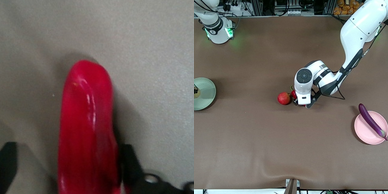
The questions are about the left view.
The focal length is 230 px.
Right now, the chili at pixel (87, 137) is 53 mm from the gripper tips.
